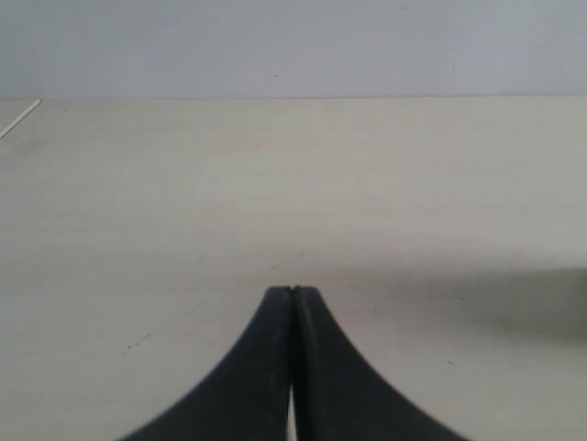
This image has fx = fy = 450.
> Which of these is closer to the viewer: point (x=127, y=98) or point (x=70, y=299)?
A) point (x=127, y=98) B) point (x=70, y=299)
B)
> For this photo, is point (x=110, y=57) or point (x=283, y=373) closer to the camera?
A) point (x=110, y=57) B) point (x=283, y=373)
B)
> When you look at this photo, can you tell me which of the two, point (x=480, y=25) or point (x=448, y=161), is positioned farther away from the camera that took it?
A) point (x=448, y=161) B) point (x=480, y=25)
B)
> What is the distance between the camera and point (x=438, y=248)?
A) 393 millimeters B) 724 millimeters C) 214 millimeters
A)
> If I drew a straight line from point (x=448, y=161) to point (x=127, y=98), how long would it be?
A) 207 millimeters B) 94 millimeters C) 454 millimeters
C)
